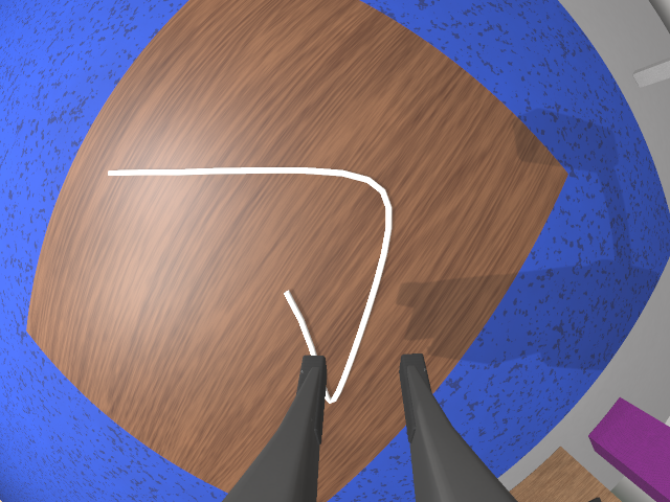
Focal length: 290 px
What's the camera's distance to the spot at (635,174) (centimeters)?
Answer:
The spot at (635,174) has a depth from the camera of 17.0 centimeters.
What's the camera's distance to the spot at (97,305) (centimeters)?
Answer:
The spot at (97,305) has a depth from the camera of 15.9 centimeters.
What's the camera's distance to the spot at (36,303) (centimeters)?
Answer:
The spot at (36,303) has a depth from the camera of 15.5 centimeters.
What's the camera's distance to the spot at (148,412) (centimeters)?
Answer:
The spot at (148,412) has a depth from the camera of 16.8 centimeters.
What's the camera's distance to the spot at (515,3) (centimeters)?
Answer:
The spot at (515,3) has a depth from the camera of 15.0 centimeters.
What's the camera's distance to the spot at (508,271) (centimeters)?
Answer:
The spot at (508,271) has a depth from the camera of 17.0 centimeters.
